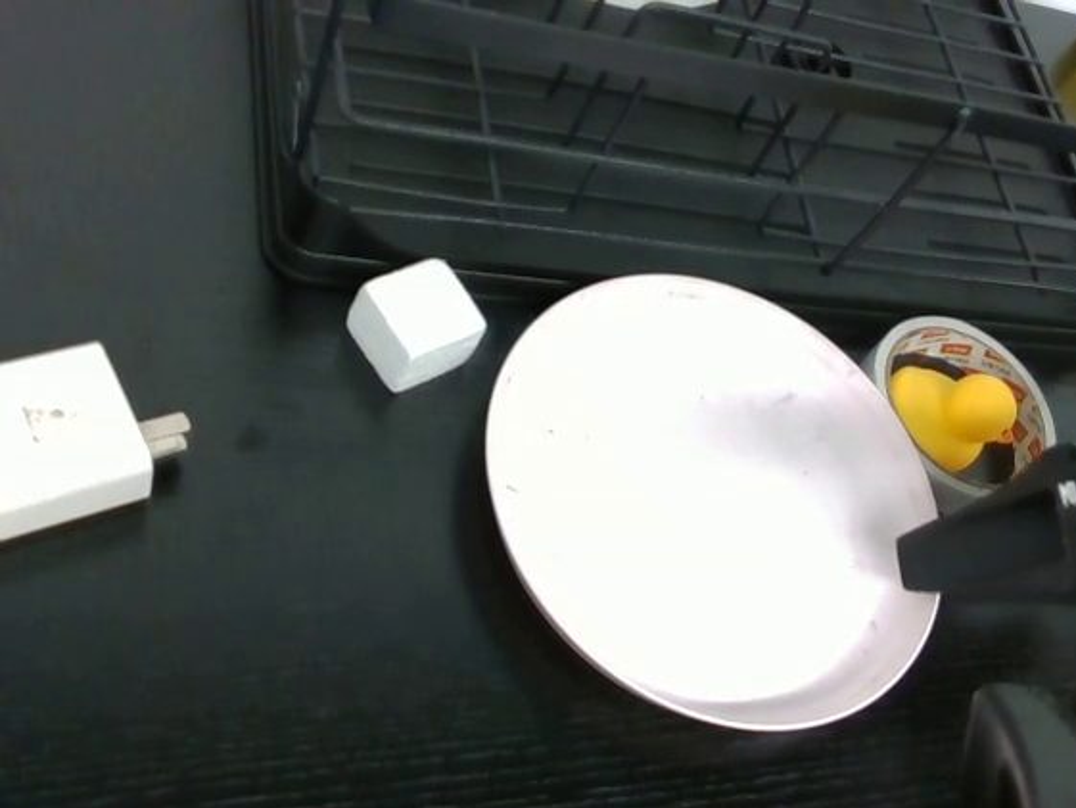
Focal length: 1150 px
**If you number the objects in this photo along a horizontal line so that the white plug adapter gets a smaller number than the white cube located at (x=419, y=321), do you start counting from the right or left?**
Left.

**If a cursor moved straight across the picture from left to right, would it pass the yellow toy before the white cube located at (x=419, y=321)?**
No.

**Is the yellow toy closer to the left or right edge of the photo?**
Right.

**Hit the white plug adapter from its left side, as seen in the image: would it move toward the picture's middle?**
Yes.

